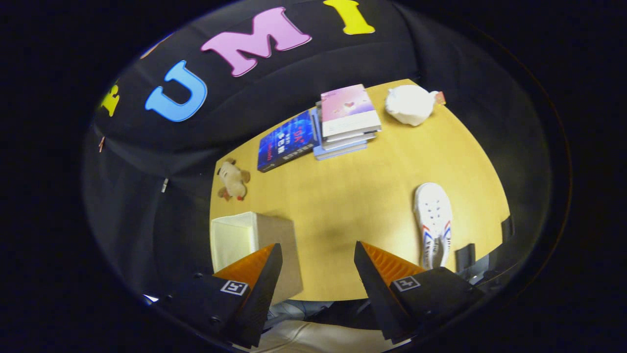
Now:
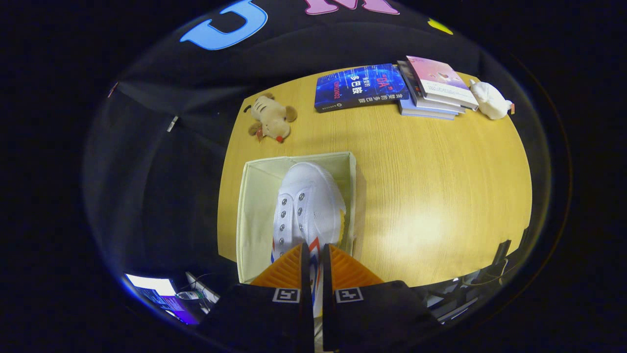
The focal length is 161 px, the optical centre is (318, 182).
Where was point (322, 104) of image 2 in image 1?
[262, 166]
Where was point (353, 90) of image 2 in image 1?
[279, 150]
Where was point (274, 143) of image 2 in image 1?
[238, 201]
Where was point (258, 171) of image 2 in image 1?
[223, 225]
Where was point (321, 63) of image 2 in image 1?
[263, 120]
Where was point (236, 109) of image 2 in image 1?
[212, 171]
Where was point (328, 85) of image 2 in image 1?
[265, 147]
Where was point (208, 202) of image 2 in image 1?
[206, 249]
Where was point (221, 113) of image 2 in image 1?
[203, 174]
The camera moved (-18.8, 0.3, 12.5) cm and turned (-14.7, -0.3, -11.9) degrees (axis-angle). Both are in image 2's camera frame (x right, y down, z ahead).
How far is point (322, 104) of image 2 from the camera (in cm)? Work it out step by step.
Match in image 1: (262, 166)
Lens distortion: too large to triangulate
Depth by eye ≈ 40.7 cm
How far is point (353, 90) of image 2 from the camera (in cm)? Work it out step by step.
Match in image 1: (279, 150)
Lens distortion: too large to triangulate
Depth by eye ≈ 36.5 cm
